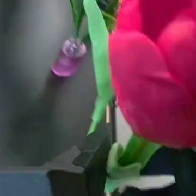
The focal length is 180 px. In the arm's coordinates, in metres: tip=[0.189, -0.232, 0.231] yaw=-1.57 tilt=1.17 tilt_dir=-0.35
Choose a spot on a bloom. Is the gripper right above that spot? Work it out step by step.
Bloom: at (172, 81)
Spot straight below the gripper: (27, 194)
Gap right in the picture: about -0.028 m (measured in the arm's xy plane; from this camera angle, the point appears right of the landing spot)
Gap up in the picture: about -0.012 m (measured in the arm's xy plane; from this camera angle, the point appears above the landing spot)
Picture right, in the arm's axes = (cos(yaw), sin(yaw)) = (cos(-1.57), sin(-1.57)) = (0.001, -1.000)
Picture up, in the arm's axes = (-sin(yaw), cos(yaw)) = (1.000, 0.001)
Move = gap right * picture right + gap up * picture up = -0.028 * (0.001, -1.000) + (-0.012) * (1.000, 0.001) = (-0.012, 0.028) m
New position = tip + move = (0.189, -0.232) + (-0.012, 0.028) = (0.177, -0.204) m
Distance to move = sqrt((-0.012)^2 + 0.028^2) = 0.030 m
Lined up (within 0.02 m)? 0.030 >= 0.02, so no
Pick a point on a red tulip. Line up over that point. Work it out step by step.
Red tulip: at (181, 71)
Spot straight below the gripper: (27, 194)
Gap right in the picture: about -0.028 m (measured in the arm's xy plane; from this camera angle, the point appears right of the landing spot)
Gap up in the picture: about -0.011 m (measured in the arm's xy plane; from this camera angle, the point appears above the landing spot)
Picture right, in the arm's axes = (cos(yaw), sin(yaw)) = (cos(-1.57), sin(-1.57)) = (0.001, -1.000)
Picture up, in the arm's axes = (-sin(yaw), cos(yaw)) = (1.000, 0.001)
Move = gap right * picture right + gap up * picture up = -0.028 * (0.001, -1.000) + (-0.011) * (1.000, 0.001) = (-0.011, 0.028) m
New position = tip + move = (0.189, -0.232) + (-0.011, 0.028) = (0.178, -0.204) m
Distance to move = sqrt((-0.011)^2 + 0.028^2) = 0.030 m
Lined up to begin with (within 0.02 m)? 0.030 >= 0.02, so no
